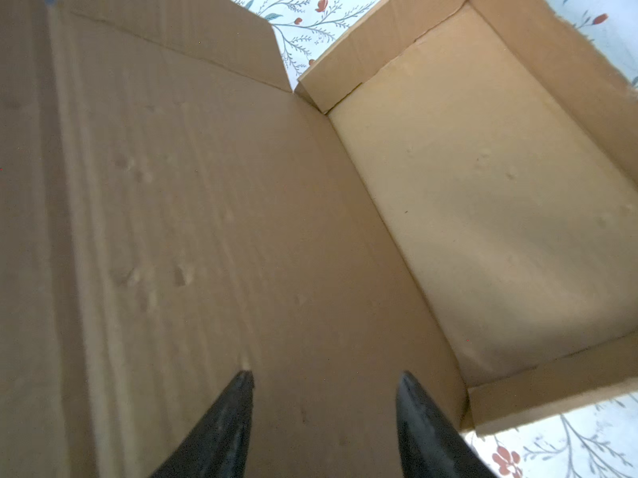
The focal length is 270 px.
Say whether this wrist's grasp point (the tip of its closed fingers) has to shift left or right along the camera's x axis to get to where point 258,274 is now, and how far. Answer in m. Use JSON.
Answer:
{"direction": "left", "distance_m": 0.028}

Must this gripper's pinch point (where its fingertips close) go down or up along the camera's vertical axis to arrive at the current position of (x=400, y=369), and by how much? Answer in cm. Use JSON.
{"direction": "down", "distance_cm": 2.6}

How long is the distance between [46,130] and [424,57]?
0.268 metres

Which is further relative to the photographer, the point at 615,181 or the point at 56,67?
the point at 615,181

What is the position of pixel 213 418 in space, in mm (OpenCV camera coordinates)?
(-27, 44, 72)

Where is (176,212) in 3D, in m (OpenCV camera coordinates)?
(-0.057, -0.010, 0.109)

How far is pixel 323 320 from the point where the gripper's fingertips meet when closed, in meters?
0.045

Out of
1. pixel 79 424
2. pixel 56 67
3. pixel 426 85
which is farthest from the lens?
pixel 426 85

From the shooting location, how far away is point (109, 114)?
4.17 inches

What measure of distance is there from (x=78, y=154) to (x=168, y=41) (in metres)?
0.092

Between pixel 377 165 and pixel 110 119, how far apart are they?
19.9cm

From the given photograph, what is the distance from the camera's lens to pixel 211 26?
0.174 m

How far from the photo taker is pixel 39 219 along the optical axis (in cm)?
8.0

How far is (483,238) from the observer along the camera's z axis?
207 mm

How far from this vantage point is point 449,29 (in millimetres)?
230

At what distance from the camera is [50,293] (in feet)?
0.249

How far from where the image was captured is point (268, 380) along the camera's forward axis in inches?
4.12

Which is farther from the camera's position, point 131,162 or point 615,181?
point 615,181

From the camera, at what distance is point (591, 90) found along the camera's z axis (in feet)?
0.517

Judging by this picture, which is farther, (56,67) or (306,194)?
(306,194)

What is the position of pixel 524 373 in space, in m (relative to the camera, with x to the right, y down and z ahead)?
(0.140, 0.086, 0.182)

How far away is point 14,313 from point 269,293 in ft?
0.252

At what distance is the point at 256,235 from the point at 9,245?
0.079 meters

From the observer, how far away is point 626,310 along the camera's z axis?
166 millimetres

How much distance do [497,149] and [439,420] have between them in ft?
0.679

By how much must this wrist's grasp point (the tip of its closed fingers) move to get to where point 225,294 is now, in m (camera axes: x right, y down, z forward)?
(-0.038, -0.028, 0.013)

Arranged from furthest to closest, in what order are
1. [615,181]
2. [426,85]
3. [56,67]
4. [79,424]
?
[426,85], [615,181], [56,67], [79,424]
